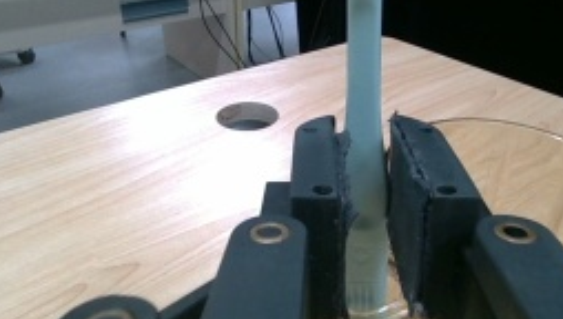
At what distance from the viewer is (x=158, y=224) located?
28.1 centimetres

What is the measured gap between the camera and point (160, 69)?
2.06 m

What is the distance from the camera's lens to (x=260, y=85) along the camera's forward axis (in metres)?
0.45

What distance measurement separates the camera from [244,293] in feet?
0.20

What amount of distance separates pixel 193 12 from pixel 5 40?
55.4cm

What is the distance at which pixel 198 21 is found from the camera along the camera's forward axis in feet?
6.03

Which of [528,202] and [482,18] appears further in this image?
[482,18]

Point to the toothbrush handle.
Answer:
(364, 87)

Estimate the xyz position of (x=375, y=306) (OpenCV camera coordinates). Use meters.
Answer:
(0.021, 0.032, 0.106)

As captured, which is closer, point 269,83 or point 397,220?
point 397,220

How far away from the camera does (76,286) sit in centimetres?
24.2

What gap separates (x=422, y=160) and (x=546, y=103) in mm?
393

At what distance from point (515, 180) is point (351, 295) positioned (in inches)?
4.04

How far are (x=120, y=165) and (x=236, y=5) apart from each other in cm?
144.4

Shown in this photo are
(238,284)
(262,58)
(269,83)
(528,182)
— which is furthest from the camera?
(262,58)

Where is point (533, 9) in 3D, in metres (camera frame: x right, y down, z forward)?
(0.546, -0.324, 0.987)

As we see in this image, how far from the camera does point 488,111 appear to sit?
1.307ft

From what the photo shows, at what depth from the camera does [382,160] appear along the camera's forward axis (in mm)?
97
